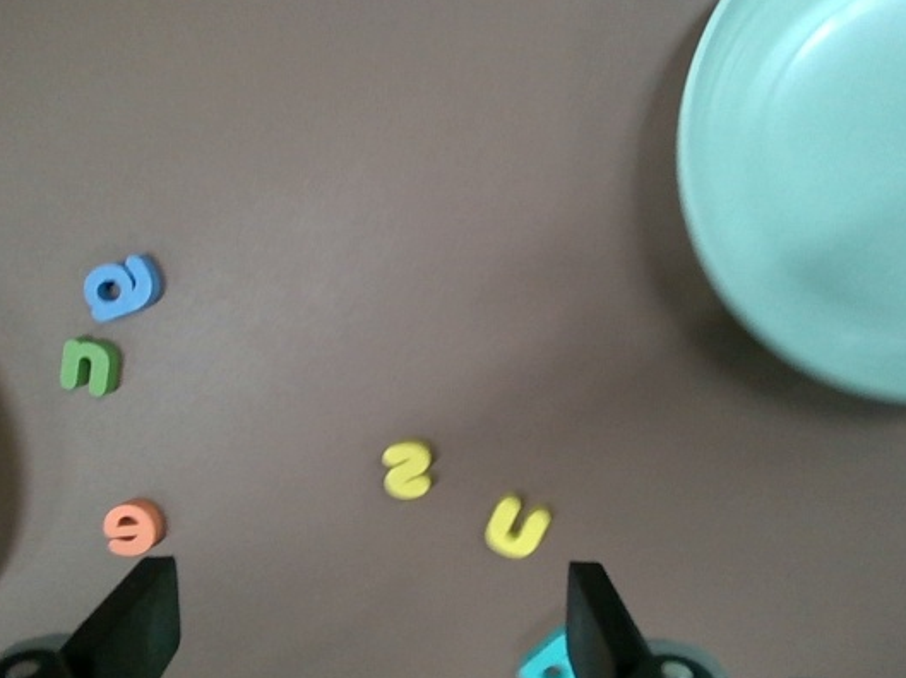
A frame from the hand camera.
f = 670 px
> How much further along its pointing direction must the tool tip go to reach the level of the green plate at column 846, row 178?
approximately 11.2 cm
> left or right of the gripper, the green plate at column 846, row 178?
right
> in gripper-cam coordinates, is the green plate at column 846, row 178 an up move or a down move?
up
